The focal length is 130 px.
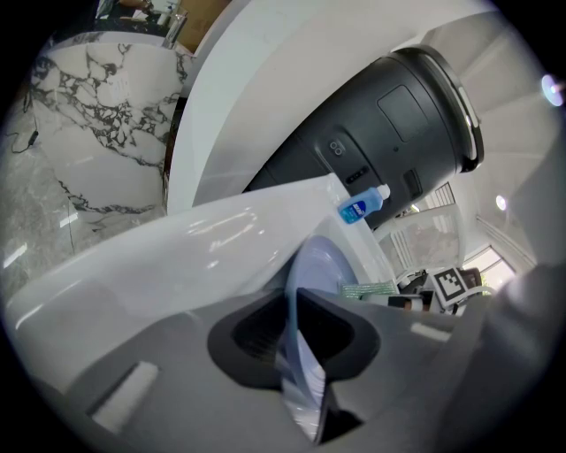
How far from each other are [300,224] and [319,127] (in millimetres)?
393

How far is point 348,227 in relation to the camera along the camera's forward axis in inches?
11.35

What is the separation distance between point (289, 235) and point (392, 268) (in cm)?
91.1

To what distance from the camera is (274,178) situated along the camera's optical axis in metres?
0.507

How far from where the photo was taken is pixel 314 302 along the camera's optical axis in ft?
0.264

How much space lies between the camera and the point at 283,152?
1.465 feet

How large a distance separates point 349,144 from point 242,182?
402 millimetres

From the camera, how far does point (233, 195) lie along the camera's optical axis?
53.0 cm

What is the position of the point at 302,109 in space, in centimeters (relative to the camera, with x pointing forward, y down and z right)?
(28.6, -30.8, 4.7)

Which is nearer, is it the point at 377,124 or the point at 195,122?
the point at 195,122

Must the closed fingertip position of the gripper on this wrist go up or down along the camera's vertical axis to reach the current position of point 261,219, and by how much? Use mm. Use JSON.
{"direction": "up", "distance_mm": 57}

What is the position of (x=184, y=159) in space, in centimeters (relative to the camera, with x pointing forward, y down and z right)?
(31.8, -19.4, -29.7)

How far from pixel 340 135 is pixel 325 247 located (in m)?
0.375

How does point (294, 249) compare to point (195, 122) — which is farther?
point (195, 122)

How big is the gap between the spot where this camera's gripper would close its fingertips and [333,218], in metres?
0.187

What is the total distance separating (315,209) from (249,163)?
1.016 ft

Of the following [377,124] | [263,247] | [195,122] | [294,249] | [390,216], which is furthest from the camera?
[390,216]

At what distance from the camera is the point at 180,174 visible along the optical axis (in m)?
0.359

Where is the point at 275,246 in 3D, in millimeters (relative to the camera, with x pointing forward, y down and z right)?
(113, 19, -8)

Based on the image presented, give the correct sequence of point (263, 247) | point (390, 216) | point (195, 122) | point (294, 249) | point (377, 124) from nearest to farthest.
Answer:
1. point (263, 247)
2. point (294, 249)
3. point (195, 122)
4. point (377, 124)
5. point (390, 216)

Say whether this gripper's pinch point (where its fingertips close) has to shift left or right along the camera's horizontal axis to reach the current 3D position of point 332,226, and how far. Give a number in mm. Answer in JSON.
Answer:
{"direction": "right", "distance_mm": 92}

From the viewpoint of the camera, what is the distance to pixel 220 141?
0.790 feet

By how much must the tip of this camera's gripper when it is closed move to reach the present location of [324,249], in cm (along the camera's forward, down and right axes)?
(8.1, -1.6, 5.1)

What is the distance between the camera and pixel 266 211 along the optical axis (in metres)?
0.112

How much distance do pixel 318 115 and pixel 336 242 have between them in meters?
0.399

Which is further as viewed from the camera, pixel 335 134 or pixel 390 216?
pixel 390 216

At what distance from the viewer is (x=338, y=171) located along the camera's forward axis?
1.380 feet
